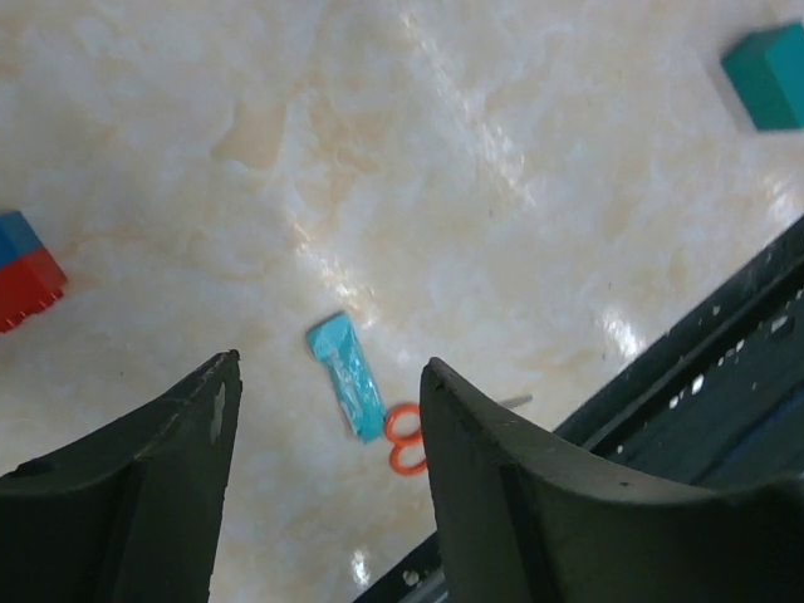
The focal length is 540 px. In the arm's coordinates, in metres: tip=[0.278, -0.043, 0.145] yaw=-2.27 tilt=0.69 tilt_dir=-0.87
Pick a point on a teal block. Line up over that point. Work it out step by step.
Teal block: at (773, 65)
Where the gripper would land: (289, 289)
Gap right in the image: about 0.242 m
Gap up in the image: about 0.113 m
Image right, in the arm's axes = (cos(yaw), sin(yaw)) = (cos(-2.27), sin(-2.27)) = (-0.644, -0.765)
Image up, in the arm's axes = (-sin(yaw), cos(yaw)) = (0.765, -0.644)
Move = gap right * image right + gap up * image up = 0.242 * (-0.644, -0.765) + 0.113 * (0.765, -0.644) = (-0.069, -0.258) m
Target = tip + move = (0.278, -0.043) + (-0.069, -0.258) = (0.209, -0.301) m
Distance to move = sqrt((-0.069)^2 + (-0.258)^2) = 0.267 m
Lined up before moving (within 0.02 m)? 0.267 >= 0.02, so no
